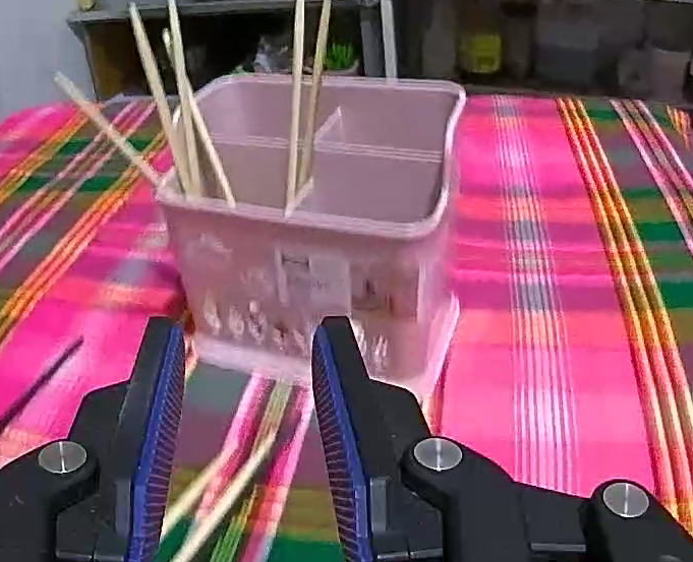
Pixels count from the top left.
The spot at pixel 592,459 is at a depth of 29.0 cm.
distance from the spot at pixel 592,459 to the spot at pixel 663,211 is roughly 24.4 cm
Measured from the camera, the farther of the spot at pixel 451,208 and the spot at pixel 127,551 is the spot at pixel 451,208.
Out of the spot at pixel 284,22 and the spot at pixel 663,211, closest to the camera is the spot at pixel 663,211.
Along the camera's viewing axis, the spot at pixel 528,294 is 39.4 cm out.
The distance from the camera to the spot at pixel 595,376 is 33.2 cm.
